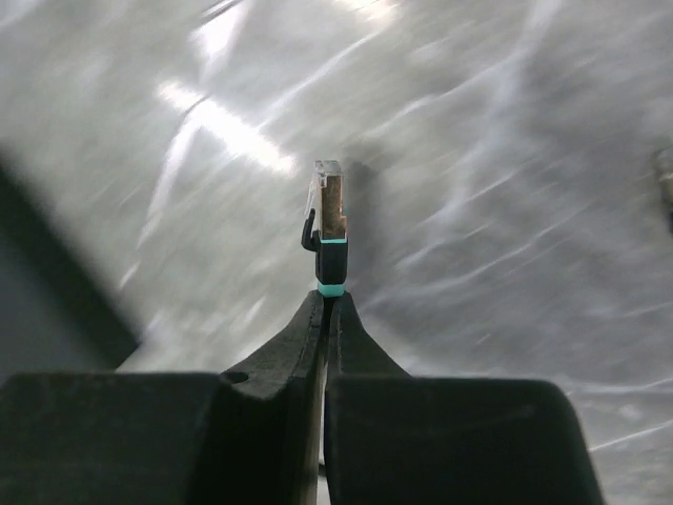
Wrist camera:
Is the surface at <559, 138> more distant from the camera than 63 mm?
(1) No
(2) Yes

(2)

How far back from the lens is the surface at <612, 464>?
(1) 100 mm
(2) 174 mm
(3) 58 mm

(2)

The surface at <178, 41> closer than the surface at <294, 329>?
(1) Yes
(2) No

(2)

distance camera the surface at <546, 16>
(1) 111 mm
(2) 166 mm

(1)

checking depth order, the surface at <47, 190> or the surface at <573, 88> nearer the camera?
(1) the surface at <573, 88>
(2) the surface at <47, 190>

(1)

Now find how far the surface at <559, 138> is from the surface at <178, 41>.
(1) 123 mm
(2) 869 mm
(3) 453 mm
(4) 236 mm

(1)

